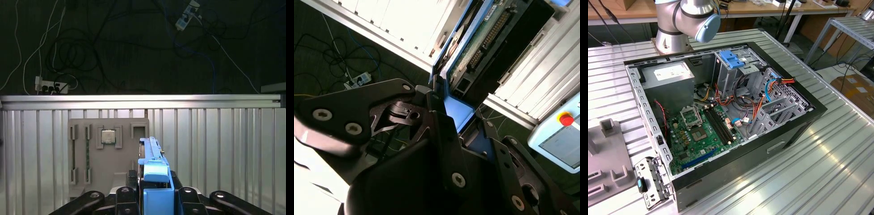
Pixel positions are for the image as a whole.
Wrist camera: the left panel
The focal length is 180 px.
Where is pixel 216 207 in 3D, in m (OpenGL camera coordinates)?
(0.044, -0.059, -0.105)

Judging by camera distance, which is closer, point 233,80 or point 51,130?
point 51,130

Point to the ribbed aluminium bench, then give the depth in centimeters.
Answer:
(214, 143), 48.2 centimeters

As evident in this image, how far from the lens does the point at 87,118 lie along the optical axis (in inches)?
17.84

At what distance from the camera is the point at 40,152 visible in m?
0.45

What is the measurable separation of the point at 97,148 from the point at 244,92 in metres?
1.28

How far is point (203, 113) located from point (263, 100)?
0.18 m

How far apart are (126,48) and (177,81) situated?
1.450ft

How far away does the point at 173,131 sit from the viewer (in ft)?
1.56

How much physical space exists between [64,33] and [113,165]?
46.25 inches

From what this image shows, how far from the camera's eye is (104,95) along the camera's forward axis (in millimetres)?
462

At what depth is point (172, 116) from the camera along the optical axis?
0.47 meters

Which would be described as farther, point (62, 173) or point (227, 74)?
point (227, 74)

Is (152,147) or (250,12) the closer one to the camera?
(152,147)

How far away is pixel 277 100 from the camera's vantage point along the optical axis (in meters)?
0.49

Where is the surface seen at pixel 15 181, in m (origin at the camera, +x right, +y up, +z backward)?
(-0.328, -0.185, -0.449)

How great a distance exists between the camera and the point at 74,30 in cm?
126.7

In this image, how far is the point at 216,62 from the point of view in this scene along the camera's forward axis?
1.32 meters
